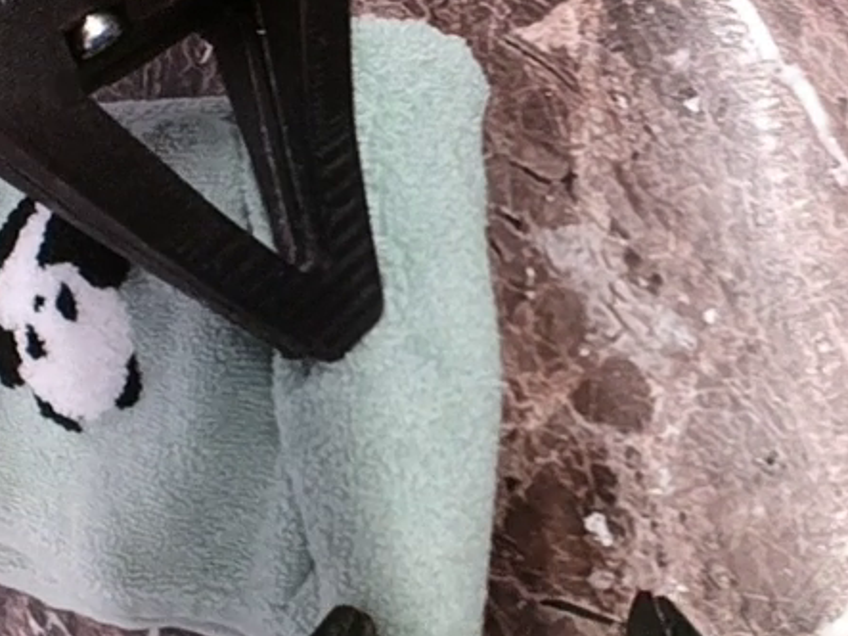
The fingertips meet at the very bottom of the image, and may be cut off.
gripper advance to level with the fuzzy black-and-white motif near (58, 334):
2.0in
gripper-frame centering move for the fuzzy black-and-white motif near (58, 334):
Left: 4.0in / up: 1.0in
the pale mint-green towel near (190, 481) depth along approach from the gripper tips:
1.3in
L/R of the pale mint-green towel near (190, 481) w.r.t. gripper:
Left
